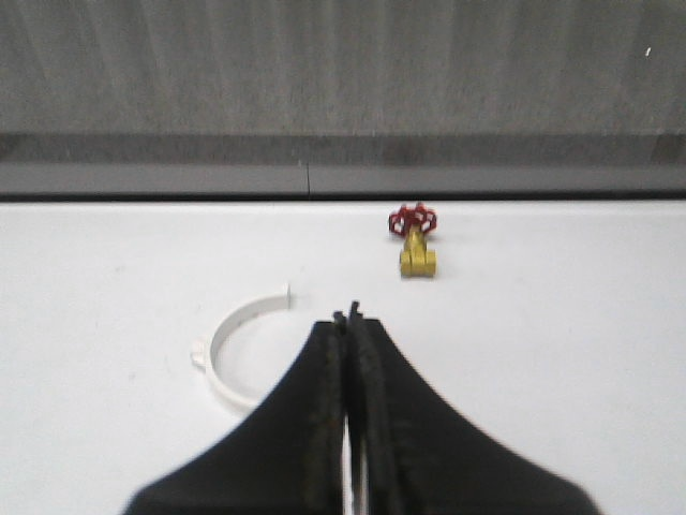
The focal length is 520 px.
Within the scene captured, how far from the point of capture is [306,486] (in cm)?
6.1

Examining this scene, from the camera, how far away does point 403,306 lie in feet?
1.616

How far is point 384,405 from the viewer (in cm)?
8.4

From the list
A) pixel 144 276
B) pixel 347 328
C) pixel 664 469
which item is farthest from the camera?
pixel 144 276

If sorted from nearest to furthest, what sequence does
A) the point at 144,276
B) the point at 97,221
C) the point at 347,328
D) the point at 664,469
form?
the point at 347,328 → the point at 664,469 → the point at 144,276 → the point at 97,221

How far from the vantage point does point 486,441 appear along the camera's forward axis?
7.2 cm

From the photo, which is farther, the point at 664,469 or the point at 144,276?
the point at 144,276

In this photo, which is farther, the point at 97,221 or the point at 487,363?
the point at 97,221

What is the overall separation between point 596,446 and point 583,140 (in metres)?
0.326

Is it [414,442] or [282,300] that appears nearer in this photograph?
[414,442]

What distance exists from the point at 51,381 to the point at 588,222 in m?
0.550

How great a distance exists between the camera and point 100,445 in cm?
38.9

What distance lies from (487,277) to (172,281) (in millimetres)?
313

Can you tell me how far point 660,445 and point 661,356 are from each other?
0.088 meters

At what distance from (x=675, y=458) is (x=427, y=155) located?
1.172 feet

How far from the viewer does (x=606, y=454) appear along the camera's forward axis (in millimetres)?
377

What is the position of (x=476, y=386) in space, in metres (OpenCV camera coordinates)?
(0.106, 0.123, 0.423)

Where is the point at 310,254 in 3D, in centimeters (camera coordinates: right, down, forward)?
(-3.5, 2.2, 55.2)

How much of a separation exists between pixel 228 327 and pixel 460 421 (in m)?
0.413

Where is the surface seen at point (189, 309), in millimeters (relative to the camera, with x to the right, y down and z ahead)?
(-145, 71, 494)

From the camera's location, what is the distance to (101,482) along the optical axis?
368 mm

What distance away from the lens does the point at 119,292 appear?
1.686 ft

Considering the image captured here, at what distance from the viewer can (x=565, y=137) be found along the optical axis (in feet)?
1.869
